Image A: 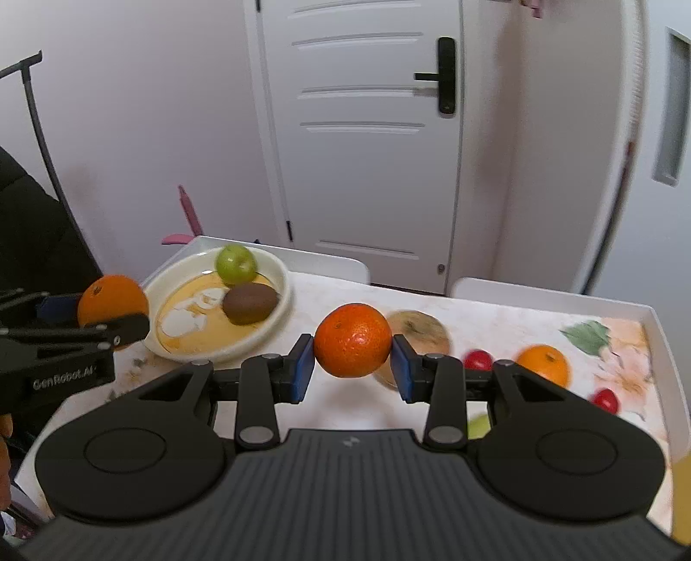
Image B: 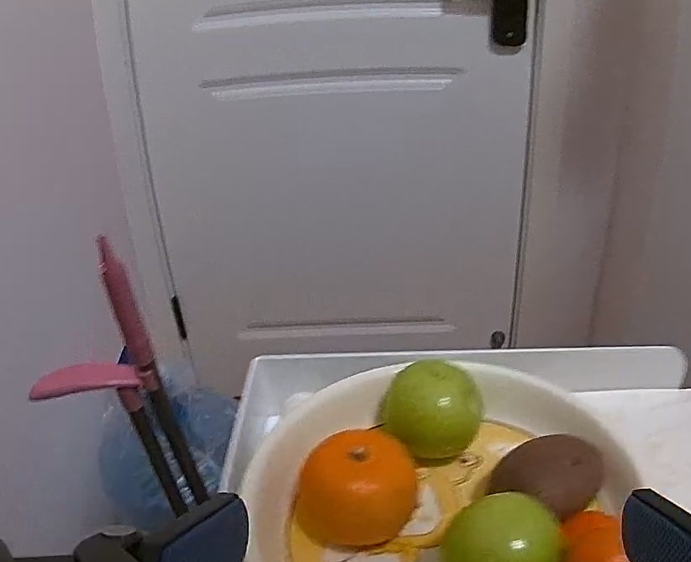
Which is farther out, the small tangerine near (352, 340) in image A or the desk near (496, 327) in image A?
The desk
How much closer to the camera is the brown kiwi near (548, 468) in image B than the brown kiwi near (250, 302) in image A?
5.9cm
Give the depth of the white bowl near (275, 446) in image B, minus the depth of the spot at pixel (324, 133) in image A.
-88.3cm
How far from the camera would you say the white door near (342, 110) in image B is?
115.8cm
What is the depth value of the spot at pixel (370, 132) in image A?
113.0cm
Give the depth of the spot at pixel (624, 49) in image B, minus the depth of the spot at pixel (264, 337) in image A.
71.4cm
